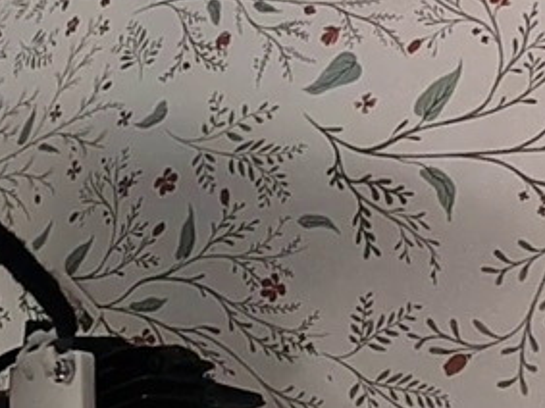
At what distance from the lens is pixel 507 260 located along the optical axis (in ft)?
0.868

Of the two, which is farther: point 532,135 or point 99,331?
point 99,331

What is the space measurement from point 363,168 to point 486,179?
6.3 cm

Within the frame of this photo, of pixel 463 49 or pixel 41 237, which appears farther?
pixel 41 237

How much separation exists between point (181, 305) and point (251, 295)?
0.152ft

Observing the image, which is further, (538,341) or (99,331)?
(99,331)

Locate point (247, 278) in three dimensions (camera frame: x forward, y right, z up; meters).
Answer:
(0.336, -0.013, -0.038)

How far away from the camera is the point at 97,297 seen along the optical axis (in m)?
0.394

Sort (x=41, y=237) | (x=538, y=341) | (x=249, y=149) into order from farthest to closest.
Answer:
(x=41, y=237)
(x=249, y=149)
(x=538, y=341)

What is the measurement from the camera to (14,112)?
513 millimetres

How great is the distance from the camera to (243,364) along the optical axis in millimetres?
323

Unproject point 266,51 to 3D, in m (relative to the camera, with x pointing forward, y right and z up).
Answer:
(0.373, -0.002, 0.088)

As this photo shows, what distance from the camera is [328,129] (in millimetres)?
334

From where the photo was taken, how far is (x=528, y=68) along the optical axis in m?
0.280

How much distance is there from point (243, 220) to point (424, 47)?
0.424ft

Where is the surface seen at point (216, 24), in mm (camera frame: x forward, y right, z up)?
(403, -34, 113)

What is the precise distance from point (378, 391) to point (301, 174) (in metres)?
0.116

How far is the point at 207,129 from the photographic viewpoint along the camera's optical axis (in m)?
0.382

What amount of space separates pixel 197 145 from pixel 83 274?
11.3 cm

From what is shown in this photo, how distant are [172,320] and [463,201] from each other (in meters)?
0.169

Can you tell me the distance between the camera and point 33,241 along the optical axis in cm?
44.8

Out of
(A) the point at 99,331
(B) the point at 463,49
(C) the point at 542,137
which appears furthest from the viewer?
(A) the point at 99,331

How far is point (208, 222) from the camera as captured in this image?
361 mm
